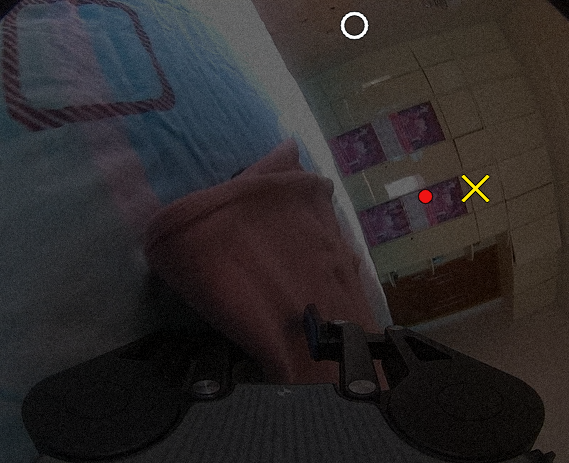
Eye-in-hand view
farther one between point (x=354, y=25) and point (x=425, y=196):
point (x=425, y=196)
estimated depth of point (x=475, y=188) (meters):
1.9
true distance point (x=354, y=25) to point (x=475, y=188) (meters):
1.7
